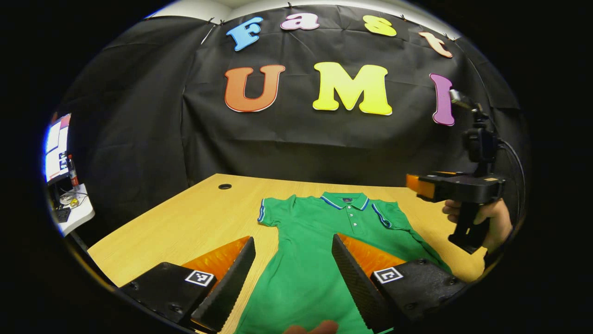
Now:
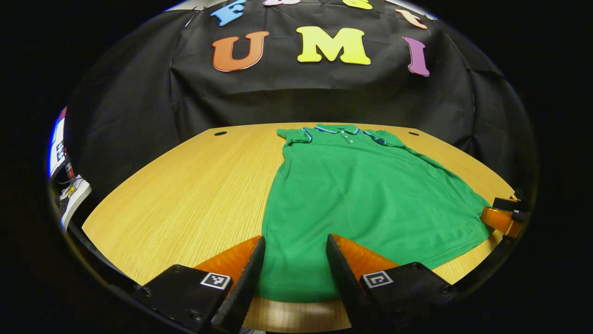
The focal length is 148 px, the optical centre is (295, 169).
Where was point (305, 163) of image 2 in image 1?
[296, 259]
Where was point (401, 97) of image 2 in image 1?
[420, 151]
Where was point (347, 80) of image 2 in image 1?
[364, 135]
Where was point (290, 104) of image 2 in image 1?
[300, 160]
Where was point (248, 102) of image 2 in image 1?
[258, 152]
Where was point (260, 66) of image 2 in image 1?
[273, 111]
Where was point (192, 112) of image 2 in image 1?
[202, 151]
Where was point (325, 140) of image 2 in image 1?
[327, 221]
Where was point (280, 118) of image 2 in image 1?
[290, 174]
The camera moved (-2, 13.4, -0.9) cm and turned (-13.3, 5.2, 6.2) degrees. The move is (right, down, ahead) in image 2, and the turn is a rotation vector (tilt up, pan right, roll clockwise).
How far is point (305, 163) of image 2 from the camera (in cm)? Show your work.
Same point in image 1: (296, 259)
Lens distortion: too large to triangulate
Estimated depth ≈ 25.7 cm
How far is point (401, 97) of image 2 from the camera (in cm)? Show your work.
Same point in image 1: (420, 151)
Lens distortion: too large to triangulate
Estimated depth ≈ 50.6 cm
